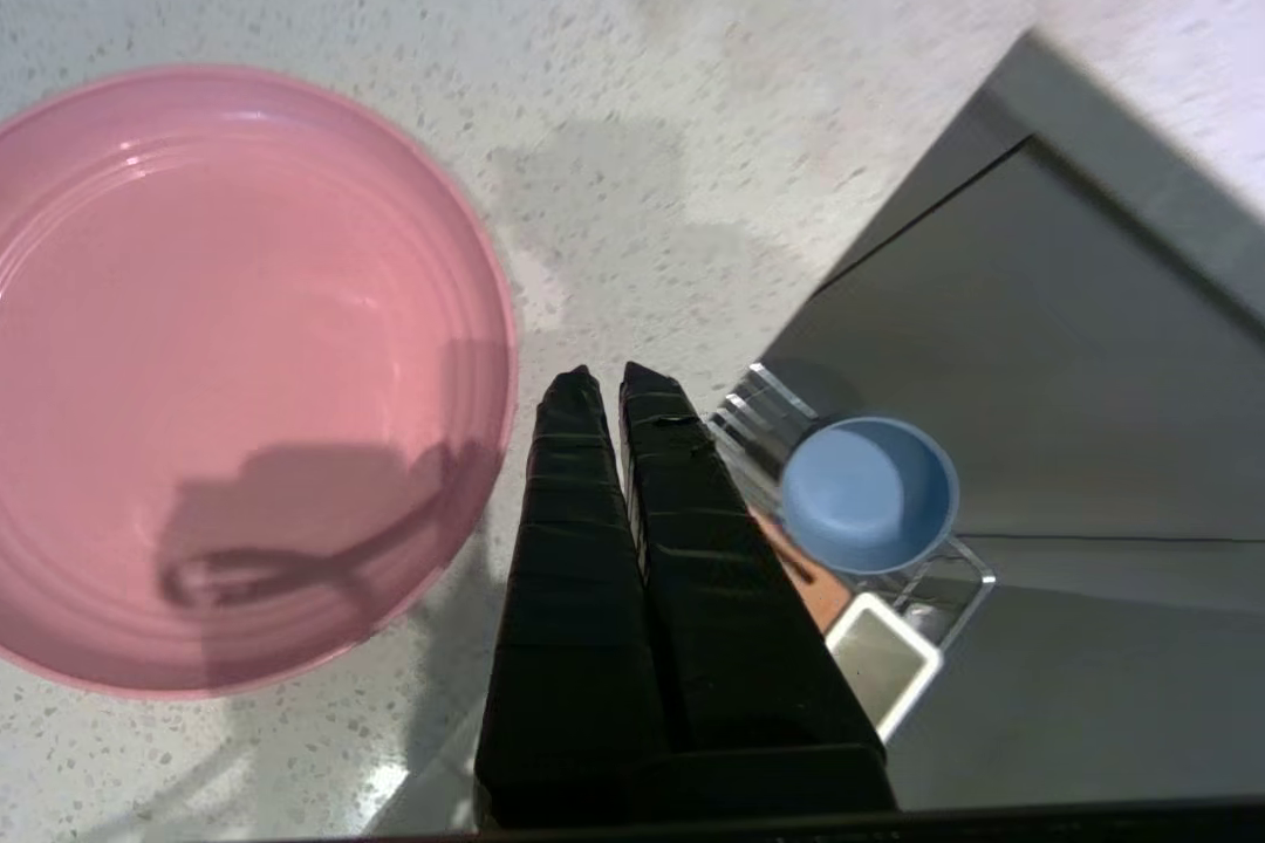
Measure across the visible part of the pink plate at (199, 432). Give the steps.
Actual size: about 20.2 cm
Edge pixels: (78, 90), (286, 675)
Apparent size = sqrt((286 - 78)^2 + (675 - 90)^2) = 621 px
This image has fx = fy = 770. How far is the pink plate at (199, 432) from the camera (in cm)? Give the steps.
Distance from the camera = focal length * actual size / apparent size = 770 * 20.2 / 621 = 25.0 cm
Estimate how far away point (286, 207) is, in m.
0.268
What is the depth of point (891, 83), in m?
0.298
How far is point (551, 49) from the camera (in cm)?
28.7
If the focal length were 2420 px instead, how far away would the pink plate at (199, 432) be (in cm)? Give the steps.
Distance from the camera = focal length * actual size / apparent size = 2420 * 20.2 / 621 = 78.7 cm
